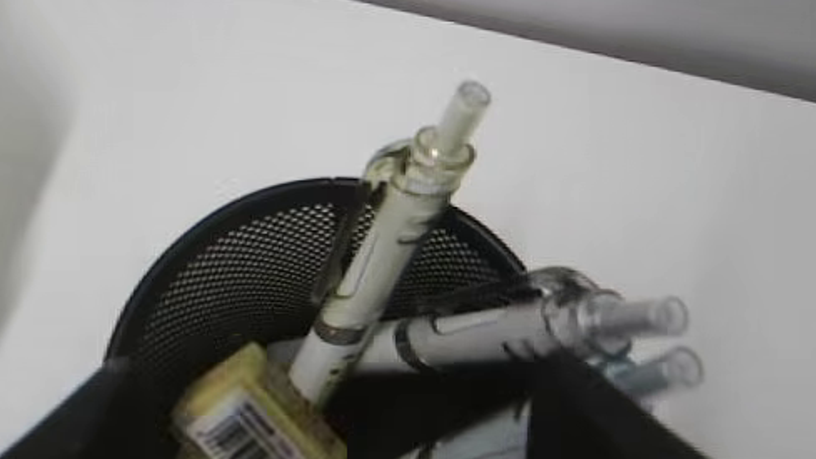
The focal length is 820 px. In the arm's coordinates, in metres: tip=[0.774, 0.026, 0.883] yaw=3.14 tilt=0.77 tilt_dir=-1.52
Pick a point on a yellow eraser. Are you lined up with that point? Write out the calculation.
Yellow eraser: pixel (251, 434)
Spot straight below the gripper: (350, 456)
Gap right in the image ≈ -0.020 m
Gap up in the image ≈ 0.004 m
Image right, in the arm's axes = (cos(yaw), sin(yaw)) = (cos(3.14), sin(3.14)) = (-1.000, 0.002)
Image up, in the arm's axes = (-sin(yaw), cos(yaw)) = (-0.002, -1.000)
Move = gap right × image right + gap up × image up = -0.020 × (-1.000, 0.002) + 0.004 × (-0.002, -1.000) = (0.020, -0.004) m
Goal = tip + move = (0.774, 0.026) + (0.020, -0.004) = (0.794, 0.022) m
Length of the move = √(0.020² + (-0.004)²) = 0.02040 m
Lined up (within 0.02 m)? 0.02040 ≥ 0.02, so no
